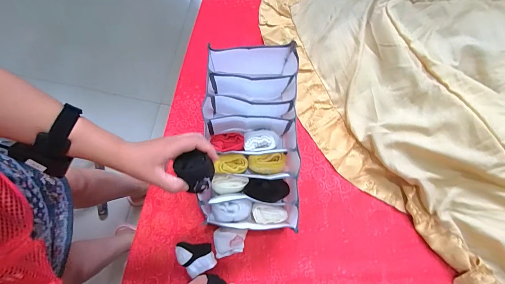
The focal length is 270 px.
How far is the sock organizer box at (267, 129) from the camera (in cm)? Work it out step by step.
Edge pixels: (255, 46), (247, 229)
True span ≈ 38.0 cm
Apparent span = √((255 − 247)² + (229 − 46)²) = 183 px
Distance = focal length × true span / apparent span = 270 × 38.0 / 183 = 56.1 cm
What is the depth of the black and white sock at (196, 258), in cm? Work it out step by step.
Edge pixels: (177, 260), (216, 260)
True span ≈ 7.9 cm
Apparent span = 216 − 177 = 39 px
Distance = focal length × true span / apparent span = 270 × 7.9 / 39 = 54.7 cm
